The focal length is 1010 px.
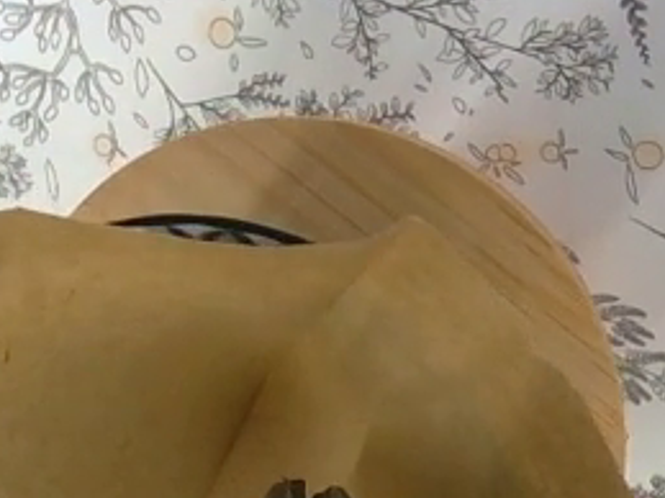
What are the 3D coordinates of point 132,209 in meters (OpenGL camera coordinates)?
(-0.037, 0.007, -0.187)

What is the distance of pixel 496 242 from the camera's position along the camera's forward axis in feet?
0.57

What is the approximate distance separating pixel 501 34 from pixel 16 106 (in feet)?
0.53

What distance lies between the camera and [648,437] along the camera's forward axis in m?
0.31

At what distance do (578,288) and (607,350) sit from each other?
0.01 metres

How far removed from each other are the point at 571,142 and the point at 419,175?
0.470ft

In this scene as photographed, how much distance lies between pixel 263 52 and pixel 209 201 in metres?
0.15

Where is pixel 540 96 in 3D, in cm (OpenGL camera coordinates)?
(6.1, 4.4, -30.6)

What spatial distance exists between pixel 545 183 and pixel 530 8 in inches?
1.97

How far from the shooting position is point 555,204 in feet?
1.01

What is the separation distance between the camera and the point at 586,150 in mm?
304

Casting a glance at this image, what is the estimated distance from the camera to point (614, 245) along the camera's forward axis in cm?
30.5

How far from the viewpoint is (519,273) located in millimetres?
174

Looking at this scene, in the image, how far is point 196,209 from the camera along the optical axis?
184 mm

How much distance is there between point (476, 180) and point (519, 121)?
0.14 meters

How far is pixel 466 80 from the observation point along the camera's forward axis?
31.0 cm

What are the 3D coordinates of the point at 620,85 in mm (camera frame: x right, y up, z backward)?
(83, 46, -300)

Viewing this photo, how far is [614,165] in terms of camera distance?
303mm
